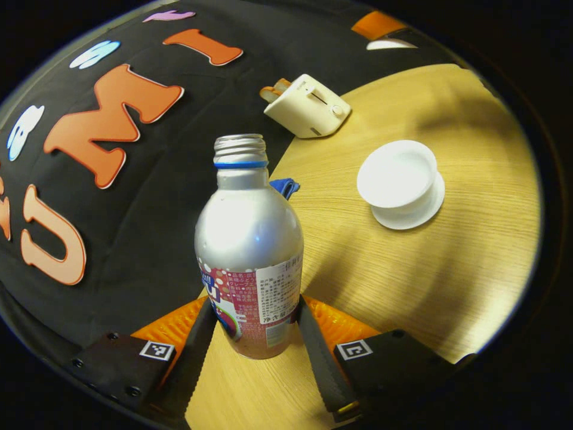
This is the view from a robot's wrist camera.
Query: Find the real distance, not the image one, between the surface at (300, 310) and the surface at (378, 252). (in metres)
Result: 0.116 metres
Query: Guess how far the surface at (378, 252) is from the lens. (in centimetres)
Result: 18.6 centimetres
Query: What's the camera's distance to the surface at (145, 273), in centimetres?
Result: 38.8 centimetres
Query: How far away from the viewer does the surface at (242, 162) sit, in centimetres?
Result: 8.0 centimetres
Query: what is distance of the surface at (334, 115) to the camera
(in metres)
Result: 0.381 metres
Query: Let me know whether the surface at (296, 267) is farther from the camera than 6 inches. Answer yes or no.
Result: no
